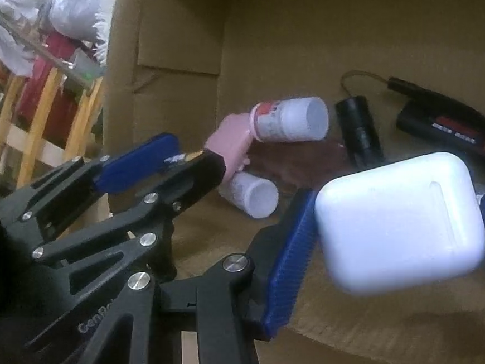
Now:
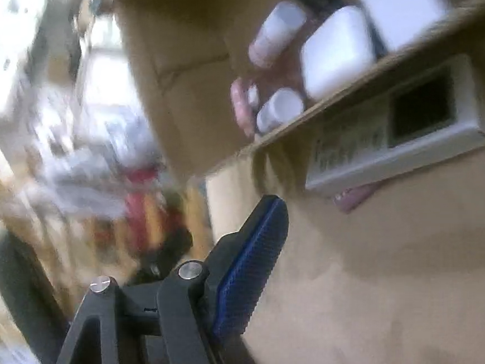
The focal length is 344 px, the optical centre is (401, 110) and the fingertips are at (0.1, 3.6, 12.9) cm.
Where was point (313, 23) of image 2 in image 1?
[338, 148]
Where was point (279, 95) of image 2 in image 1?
[262, 183]
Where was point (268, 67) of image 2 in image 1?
[262, 142]
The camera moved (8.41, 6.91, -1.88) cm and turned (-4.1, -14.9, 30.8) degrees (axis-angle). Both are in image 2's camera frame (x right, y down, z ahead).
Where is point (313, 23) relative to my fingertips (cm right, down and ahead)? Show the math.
In image 1: (338, 148)
Lens distortion: small
Without the rotation = (338, 148) rotated by (4.1, 14.9, -30.8) degrees = (446, 127)
Disparity in x = 446 − 313 = 133 px
Pixels from centre = 446 − 401 = 45 px
Depth = (focal length × move right − pixels from centre × move ahead) ÷ disparity = (344 × 8.41 − 45 × (-1.88)) ÷ 133 = (2893.04 − (-84.6)) ÷ 133 = 2977.64 ÷ 133 = 22.4 cm
Right of the camera ≈ -6.0 cm
Down from the camera ≈ -5.9 cm
Offset = (right, down, depth) − fingertips = (-6.0, -5.9, 22.4) − (0.1, 3.6, 12.9) = (-6.1, -9.5, 9.5) cm
Would closing now pinch that exact spot? no
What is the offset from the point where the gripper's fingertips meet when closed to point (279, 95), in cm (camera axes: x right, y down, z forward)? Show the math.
In image 1: (262, 183)
Lens distortion: large, but it has little effect on this depth
Without the rotation = (262, 183) rotated by (4.1, 14.9, -30.8) degrees = (401, 189)
Disparity in x = 401 − 279 = 122 px
Pixels from centre = 401 − 401 = 0 px
Depth = (focal length × move right − pixels from centre × move ahead) ÷ disparity = (344 × 8.41 − 0 × (-1.88)) ÷ 122 = (2893.04 − 0) ÷ 122 = 2893.04 ÷ 122 = 23.7 cm
Right of the camera ≈ -8.8 cm
Down from the camera ≈ -1.1 cm
Offset = (right, down, depth) − fingertips = (-8.8, -1.1, 23.7) − (0.1, 3.6, 12.9) = (-8.9, -4.7, 10.8) cm
Would closing now pinch that exact spot? no
